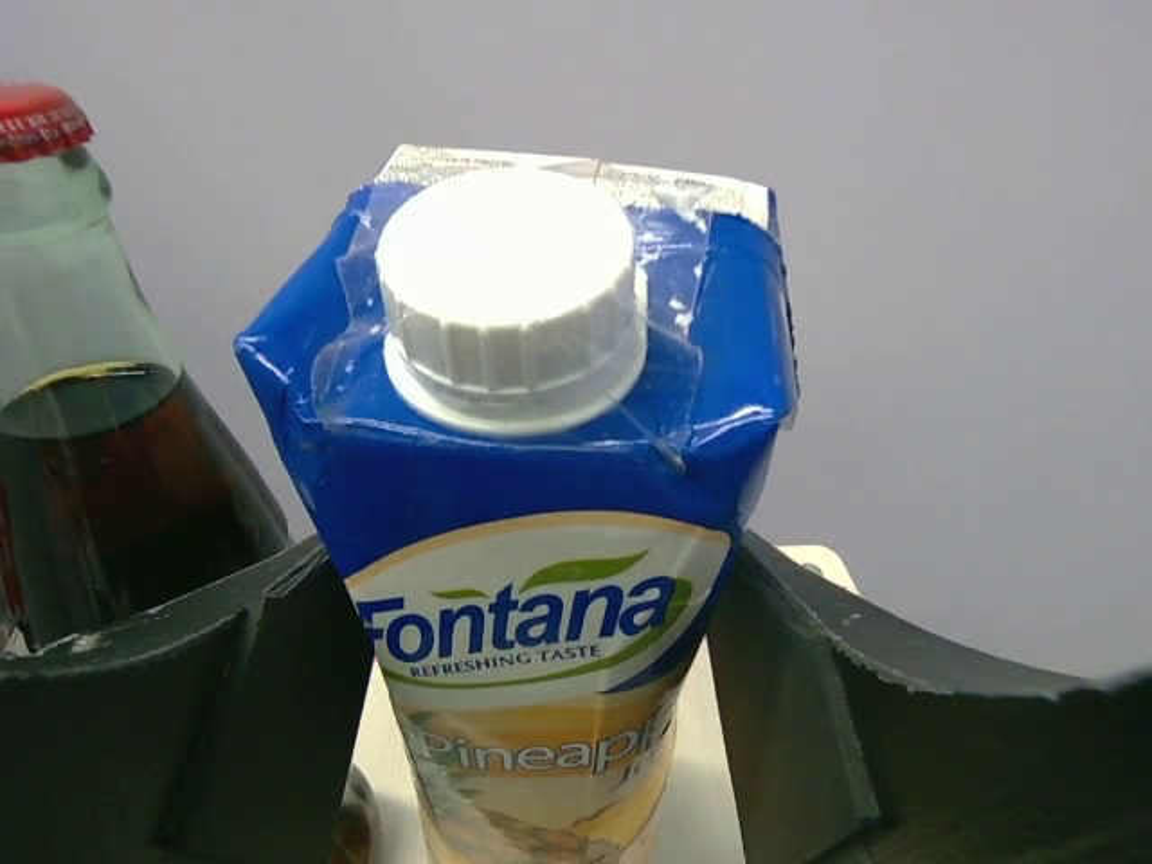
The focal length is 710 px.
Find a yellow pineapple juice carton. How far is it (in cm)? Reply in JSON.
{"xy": [522, 377], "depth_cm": 7.6}
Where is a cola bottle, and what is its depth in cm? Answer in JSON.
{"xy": [134, 503], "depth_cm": 12.6}
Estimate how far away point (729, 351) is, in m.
0.090
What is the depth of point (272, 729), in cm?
9.2
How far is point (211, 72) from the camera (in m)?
0.364
